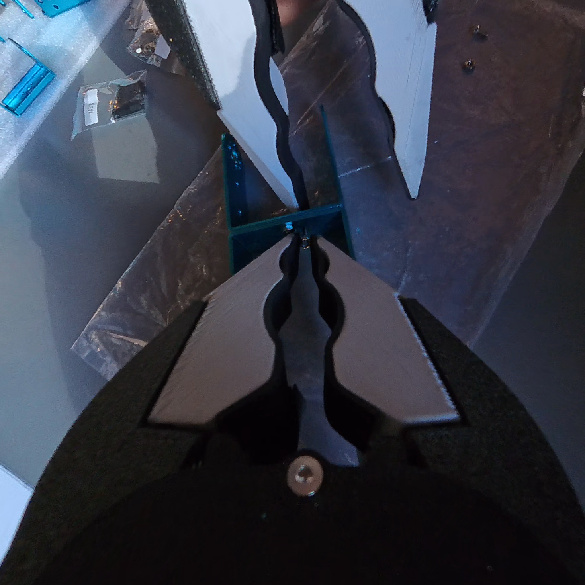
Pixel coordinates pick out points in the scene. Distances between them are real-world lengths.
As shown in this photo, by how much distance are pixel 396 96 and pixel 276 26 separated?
2.35 inches

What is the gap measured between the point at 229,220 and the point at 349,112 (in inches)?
3.75

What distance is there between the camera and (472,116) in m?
0.16

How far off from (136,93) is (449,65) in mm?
206

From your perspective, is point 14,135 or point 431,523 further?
point 14,135

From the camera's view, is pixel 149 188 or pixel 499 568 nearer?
pixel 499 568

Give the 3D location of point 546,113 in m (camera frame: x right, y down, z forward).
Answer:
(0.127, -0.090, 0.146)

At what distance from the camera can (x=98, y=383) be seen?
0.599 feet

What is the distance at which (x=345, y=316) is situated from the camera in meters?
0.09

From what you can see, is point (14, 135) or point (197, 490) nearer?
point (197, 490)

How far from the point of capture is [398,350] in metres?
0.08

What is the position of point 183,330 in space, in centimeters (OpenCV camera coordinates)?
(-2.8, 0.9, 8.7)

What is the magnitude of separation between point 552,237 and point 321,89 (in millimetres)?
148

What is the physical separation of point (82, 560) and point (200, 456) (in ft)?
0.07

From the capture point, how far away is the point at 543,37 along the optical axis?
15.3cm

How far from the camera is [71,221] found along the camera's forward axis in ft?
0.70

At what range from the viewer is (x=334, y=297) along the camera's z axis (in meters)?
0.10

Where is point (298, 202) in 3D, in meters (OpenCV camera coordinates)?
(0.003, -0.043, 0.149)

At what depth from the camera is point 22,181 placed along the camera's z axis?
0.768ft

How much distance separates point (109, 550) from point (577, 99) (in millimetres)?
231

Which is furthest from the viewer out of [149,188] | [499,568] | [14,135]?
[14,135]

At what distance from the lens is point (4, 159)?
0.785 feet

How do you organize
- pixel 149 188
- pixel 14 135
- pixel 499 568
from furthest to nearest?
pixel 14 135 > pixel 149 188 > pixel 499 568
